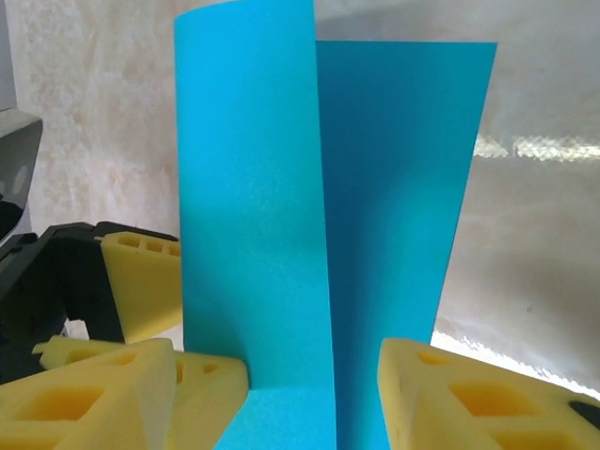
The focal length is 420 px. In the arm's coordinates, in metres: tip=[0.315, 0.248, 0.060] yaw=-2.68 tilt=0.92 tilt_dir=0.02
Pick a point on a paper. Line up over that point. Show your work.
Paper: pixel (396, 115)
Spot straight below the gripper: (401, 307)
Offset right in the image ≈ -0.002 m
Offset up in the image ≈ 0.056 m
Image right, in the arm's axes = (cos(yaw), sin(yaw)) = (cos(-2.68), sin(-2.68)) = (-0.895, -0.445)
Image up, in the arm's axes = (-sin(yaw), cos(yaw)) = (0.445, -0.895)
Move = offset right × image right + offset up × image up = -0.002 × (-0.895, -0.445) + 0.056 × (0.445, -0.895) = (0.027, -0.049) m
Target = tip + move = (0.315, 0.248) + (0.027, -0.049) = (0.342, 0.199) m
Length of the move = √(0.027² + (-0.049)²) = 0.056 m
Lined up before moving (within 0.02 m)? 0.056 ≥ 0.02, so no
